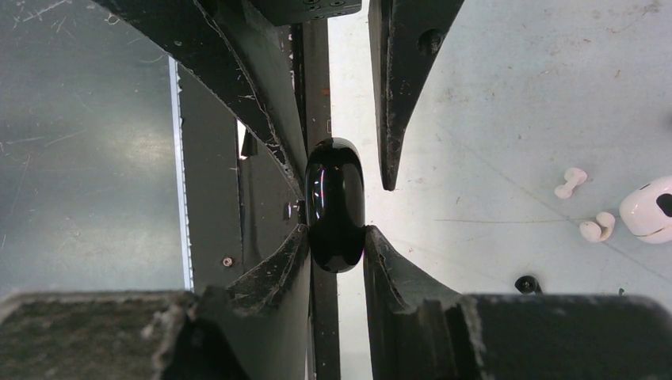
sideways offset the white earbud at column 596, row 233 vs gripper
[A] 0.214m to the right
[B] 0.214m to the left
[A] 0.214m to the right
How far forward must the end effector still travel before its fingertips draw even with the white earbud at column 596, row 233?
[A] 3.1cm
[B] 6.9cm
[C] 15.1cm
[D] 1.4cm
[B] 6.9cm
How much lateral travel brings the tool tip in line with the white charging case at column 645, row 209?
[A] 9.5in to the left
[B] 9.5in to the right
[B] 9.5in to the right
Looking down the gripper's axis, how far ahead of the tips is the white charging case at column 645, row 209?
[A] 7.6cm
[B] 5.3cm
[A] 7.6cm
